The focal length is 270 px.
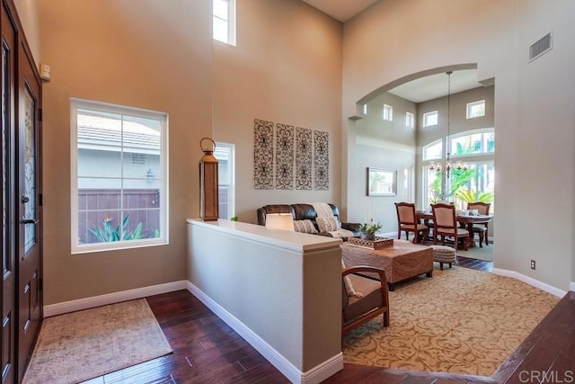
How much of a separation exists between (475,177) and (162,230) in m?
8.59

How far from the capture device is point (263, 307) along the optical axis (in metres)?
2.13

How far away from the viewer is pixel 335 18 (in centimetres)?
662

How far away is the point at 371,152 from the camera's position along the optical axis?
7.85 meters

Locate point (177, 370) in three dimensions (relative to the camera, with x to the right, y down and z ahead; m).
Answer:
(-0.80, 1.30, 1.98)

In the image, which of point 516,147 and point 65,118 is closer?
point 65,118

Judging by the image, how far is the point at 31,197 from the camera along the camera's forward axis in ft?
8.06

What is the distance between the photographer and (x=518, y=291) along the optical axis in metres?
3.60

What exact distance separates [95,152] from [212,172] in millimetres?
1349

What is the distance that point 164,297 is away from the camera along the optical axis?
335cm

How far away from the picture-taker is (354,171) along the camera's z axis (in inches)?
269

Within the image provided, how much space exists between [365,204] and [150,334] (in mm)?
6119

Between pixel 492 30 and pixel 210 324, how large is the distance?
19.1 ft

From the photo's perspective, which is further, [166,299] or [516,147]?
[516,147]

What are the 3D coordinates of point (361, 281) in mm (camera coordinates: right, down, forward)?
(753, 904, 2775)

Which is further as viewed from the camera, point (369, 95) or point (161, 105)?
point (369, 95)

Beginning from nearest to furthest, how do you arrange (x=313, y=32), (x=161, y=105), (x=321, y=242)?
(x=321, y=242)
(x=161, y=105)
(x=313, y=32)

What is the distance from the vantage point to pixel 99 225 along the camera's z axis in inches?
127

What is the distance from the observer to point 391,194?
8398 millimetres

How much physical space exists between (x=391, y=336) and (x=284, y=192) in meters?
3.63

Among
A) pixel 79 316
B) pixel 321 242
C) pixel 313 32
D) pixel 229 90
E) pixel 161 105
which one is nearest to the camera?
pixel 321 242

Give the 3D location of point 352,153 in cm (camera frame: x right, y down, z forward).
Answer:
(161, -96, 676)

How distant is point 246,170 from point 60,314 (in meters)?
3.27
